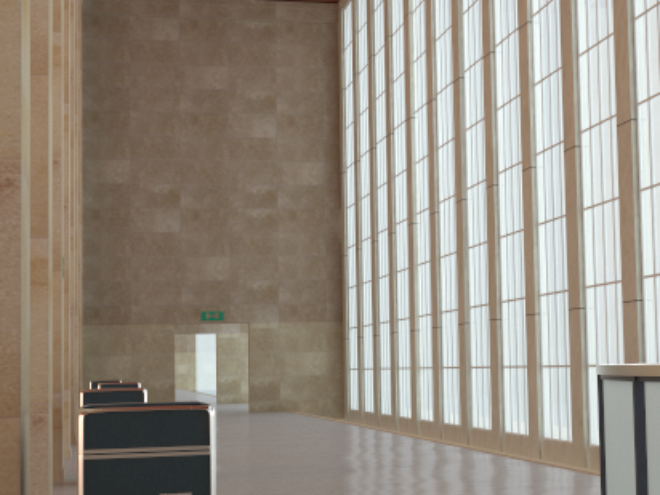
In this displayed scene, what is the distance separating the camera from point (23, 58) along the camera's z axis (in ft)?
39.5

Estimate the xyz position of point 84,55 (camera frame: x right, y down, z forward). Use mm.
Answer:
(-9962, -7856, 59251)

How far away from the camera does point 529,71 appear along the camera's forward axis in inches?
1324

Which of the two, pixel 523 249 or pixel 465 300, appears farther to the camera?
pixel 465 300

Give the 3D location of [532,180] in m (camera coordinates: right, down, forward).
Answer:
(4.82, -1.60, 33.40)

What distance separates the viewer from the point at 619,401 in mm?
11105

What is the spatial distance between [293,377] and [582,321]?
100 feet

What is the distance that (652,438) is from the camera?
10.0 meters

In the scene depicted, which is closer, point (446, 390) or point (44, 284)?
point (44, 284)

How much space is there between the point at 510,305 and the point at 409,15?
14610 mm

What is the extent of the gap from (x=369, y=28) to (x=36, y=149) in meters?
36.7

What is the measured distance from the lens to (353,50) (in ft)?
188

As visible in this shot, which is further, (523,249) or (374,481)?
(523,249)

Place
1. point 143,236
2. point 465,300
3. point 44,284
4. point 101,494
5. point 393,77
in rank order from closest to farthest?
point 101,494 < point 44,284 < point 465,300 < point 393,77 < point 143,236

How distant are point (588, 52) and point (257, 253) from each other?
31394 mm

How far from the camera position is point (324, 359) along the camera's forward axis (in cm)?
5972

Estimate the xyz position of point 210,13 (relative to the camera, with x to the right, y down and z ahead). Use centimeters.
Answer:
(-492, -977, 6001)

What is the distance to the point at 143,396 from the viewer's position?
77.0 ft

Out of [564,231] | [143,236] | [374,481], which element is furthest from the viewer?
[143,236]

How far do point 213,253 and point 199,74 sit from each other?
752 centimetres

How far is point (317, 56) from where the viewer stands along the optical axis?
60.8 meters

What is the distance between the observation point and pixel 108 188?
2321 inches

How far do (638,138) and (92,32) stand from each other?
36.6 metres
